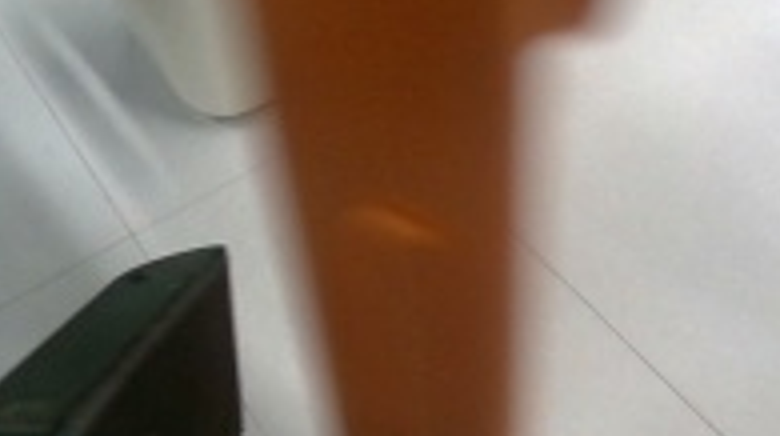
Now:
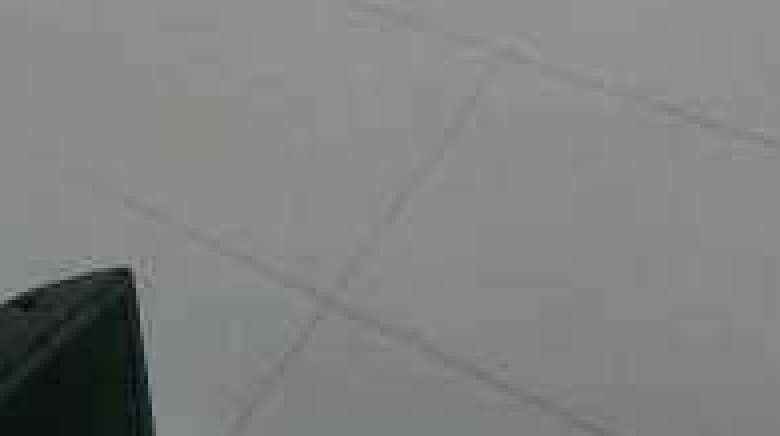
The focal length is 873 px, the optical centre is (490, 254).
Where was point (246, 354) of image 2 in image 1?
out of view
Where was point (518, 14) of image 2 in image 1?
out of view
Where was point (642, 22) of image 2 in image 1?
out of view
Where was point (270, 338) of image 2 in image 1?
out of view
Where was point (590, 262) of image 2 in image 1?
out of view
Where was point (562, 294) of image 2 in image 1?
out of view
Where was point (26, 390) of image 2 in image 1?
on the gripper
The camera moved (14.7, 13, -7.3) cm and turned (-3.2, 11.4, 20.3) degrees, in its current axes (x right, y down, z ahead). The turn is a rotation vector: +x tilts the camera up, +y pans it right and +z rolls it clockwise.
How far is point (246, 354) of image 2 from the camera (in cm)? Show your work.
Same point in image 1: out of view, so can't triangulate
Estimated depth ≈ 21.5 cm
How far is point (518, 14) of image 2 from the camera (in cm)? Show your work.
Same point in image 1: out of view, so can't triangulate
Estimated depth ≈ 26.8 cm
